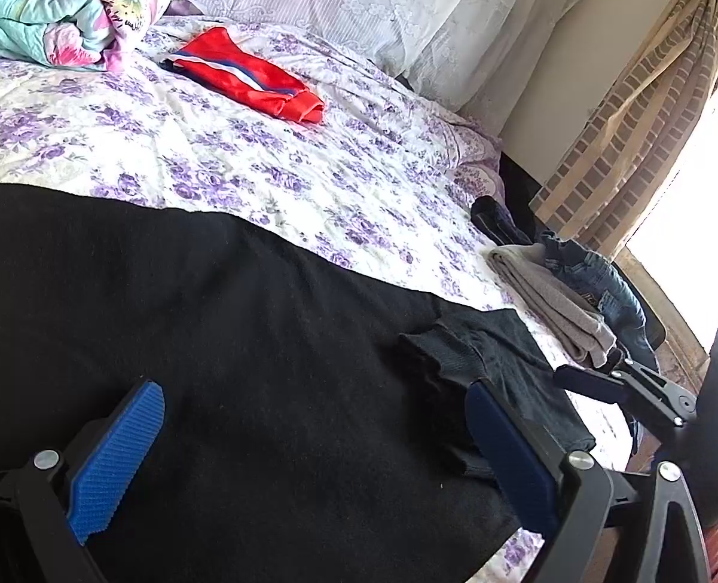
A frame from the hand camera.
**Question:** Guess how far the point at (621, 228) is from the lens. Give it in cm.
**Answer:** 79.5

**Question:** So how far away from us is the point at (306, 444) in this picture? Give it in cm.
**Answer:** 13.9

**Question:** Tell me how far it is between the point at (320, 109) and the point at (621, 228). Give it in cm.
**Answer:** 82.2

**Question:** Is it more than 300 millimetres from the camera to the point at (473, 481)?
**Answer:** nope

